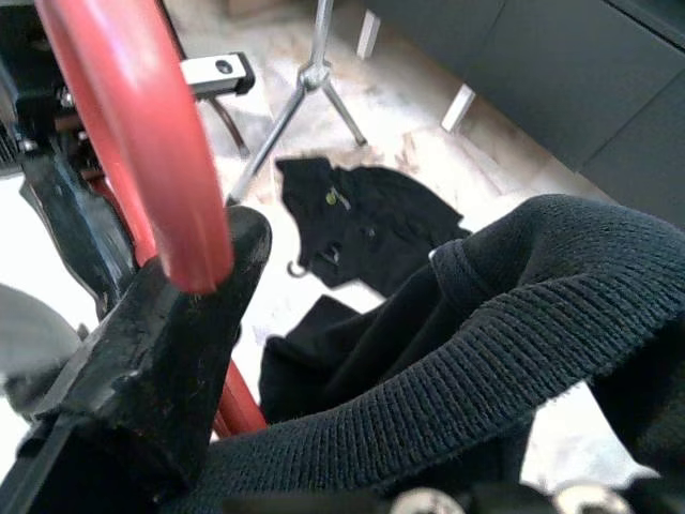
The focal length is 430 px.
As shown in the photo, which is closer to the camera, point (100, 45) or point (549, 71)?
point (100, 45)

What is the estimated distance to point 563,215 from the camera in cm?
8.7

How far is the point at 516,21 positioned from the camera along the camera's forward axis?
0.970 metres

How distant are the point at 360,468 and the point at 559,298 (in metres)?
0.039

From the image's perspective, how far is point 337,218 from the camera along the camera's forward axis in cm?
108.1

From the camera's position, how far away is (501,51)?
3.385 feet

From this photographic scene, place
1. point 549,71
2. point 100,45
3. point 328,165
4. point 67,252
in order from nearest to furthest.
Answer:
point 100,45, point 67,252, point 549,71, point 328,165

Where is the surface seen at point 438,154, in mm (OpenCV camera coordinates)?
(284, -292, 1315)

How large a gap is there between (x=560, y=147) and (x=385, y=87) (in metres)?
0.604

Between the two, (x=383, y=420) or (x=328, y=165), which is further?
(x=328, y=165)

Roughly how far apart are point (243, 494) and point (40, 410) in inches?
1.18

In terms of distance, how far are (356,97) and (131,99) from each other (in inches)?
54.84

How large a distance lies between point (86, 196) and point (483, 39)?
112.0 cm

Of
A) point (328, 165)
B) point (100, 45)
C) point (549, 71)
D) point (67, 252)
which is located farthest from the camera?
point (328, 165)

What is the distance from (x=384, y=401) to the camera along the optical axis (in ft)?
0.225

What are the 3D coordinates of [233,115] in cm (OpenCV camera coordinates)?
(-31.2, -38.5, 122.5)

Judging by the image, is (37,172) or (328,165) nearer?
(37,172)

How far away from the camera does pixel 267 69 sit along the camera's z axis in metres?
1.356

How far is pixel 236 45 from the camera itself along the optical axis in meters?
1.382

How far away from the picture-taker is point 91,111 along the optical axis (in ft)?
0.294

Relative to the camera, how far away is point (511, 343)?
65 millimetres

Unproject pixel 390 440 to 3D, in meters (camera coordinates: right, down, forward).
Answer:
(0.007, 0.028, 0.065)

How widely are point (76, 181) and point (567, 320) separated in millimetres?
131
